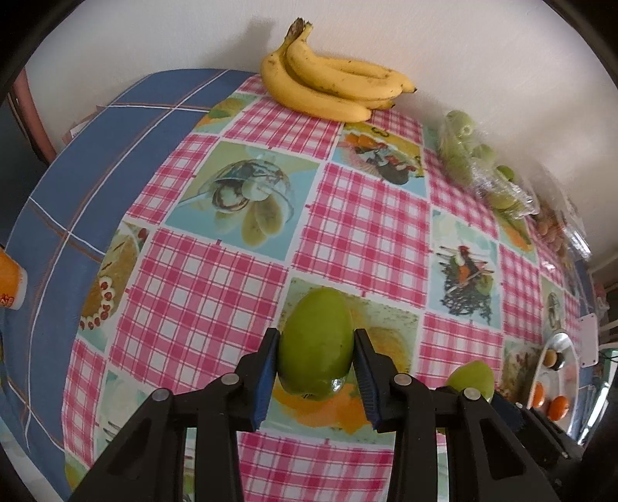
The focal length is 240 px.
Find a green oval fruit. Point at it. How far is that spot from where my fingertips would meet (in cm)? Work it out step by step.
Where the fingertips would meet: pixel (312, 333), depth ≈ 13.1 cm
Green oval fruit: pixel (316, 346), depth ≈ 9.8 cm
Ahead = object depth − fingertip depth = 9.8 − 13.1 = -3.3 cm
Right of the fingertips ≈ 0.2 cm
Down from the fingertips ≈ -0.3 cm
Total distance = √(ahead² + right² + down²) = √((-3.3)² + 0.2² + (-0.3)²) = 3.3 cm
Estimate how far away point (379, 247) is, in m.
0.207
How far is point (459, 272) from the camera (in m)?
0.218
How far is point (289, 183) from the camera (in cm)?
21.4
